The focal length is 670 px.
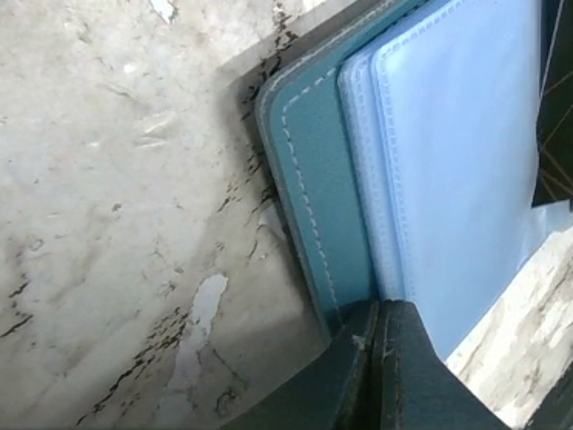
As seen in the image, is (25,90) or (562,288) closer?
(25,90)

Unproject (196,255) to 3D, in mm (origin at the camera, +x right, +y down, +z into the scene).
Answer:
(-14, 7, 115)

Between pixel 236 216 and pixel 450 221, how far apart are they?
2.12 inches

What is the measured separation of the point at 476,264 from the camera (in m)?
0.166

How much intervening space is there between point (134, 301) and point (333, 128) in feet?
0.138

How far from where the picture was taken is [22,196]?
3.64 inches

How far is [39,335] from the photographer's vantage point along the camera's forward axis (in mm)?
101

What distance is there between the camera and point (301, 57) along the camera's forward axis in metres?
0.108

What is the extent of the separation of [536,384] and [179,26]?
21.9cm

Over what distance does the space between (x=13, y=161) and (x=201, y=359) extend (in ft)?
0.166

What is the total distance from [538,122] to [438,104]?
48 mm

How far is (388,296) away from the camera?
0.468 feet

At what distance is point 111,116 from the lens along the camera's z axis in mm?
97

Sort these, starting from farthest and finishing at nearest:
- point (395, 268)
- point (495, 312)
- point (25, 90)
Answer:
point (495, 312) → point (395, 268) → point (25, 90)

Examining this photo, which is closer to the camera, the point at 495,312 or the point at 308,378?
the point at 308,378

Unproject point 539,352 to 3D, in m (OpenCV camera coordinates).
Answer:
(0.098, 0.053, 0.246)

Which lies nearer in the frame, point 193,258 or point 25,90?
point 25,90

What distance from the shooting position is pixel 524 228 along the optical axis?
0.181m

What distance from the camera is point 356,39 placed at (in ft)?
0.364

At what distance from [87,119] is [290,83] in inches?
1.16

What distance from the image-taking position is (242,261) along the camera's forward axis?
0.401 feet

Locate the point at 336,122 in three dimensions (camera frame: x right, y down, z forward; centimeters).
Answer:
(0.9, -1.6, 11.4)

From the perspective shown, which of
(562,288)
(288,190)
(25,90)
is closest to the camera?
(25,90)
